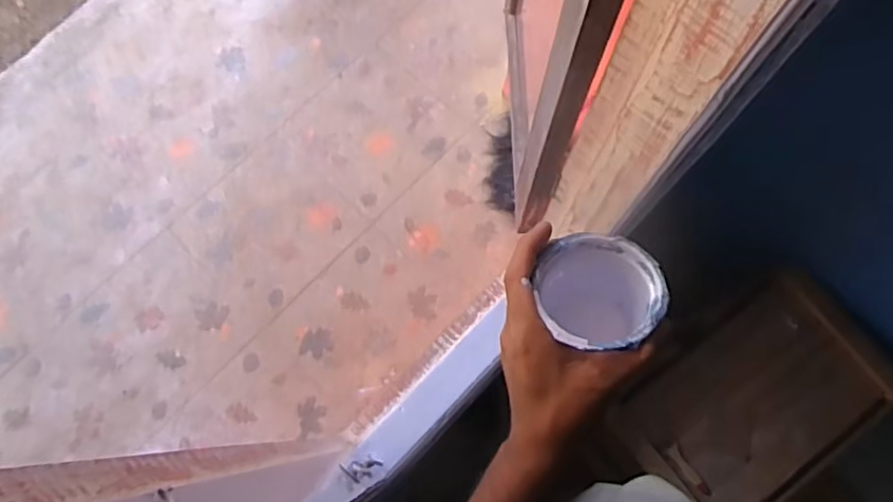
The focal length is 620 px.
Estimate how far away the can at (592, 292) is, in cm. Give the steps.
Edges: (533, 292), (669, 292)
Actual span ~ 10.0 cm
Span in the image = 669 - 533 = 136 px
Depth = focal length * actual span / span in the image = 620 * 10.0 / 136 = 45.6 cm
